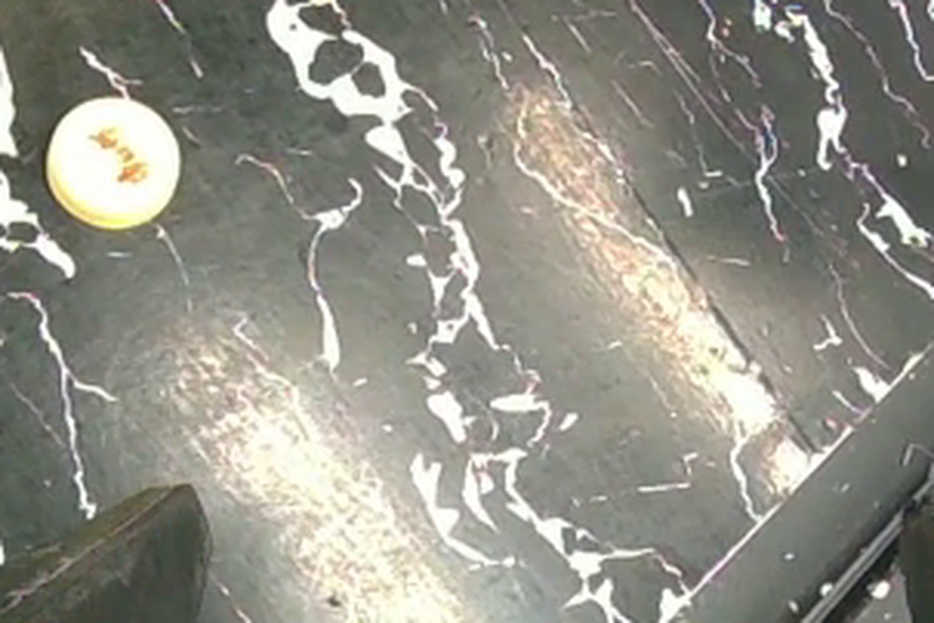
Question: To centre the yellow cap at pixel (112, 149) in the photo, should the yellow cap at pixel (112, 149) be slid left or right, as seen from the camera?
A. right
B. left
Answer: A.

Question: Facing the same way as the lens, would the yellow cap at pixel (112, 149) be off to your left or right?
A. left
B. right
Answer: A.

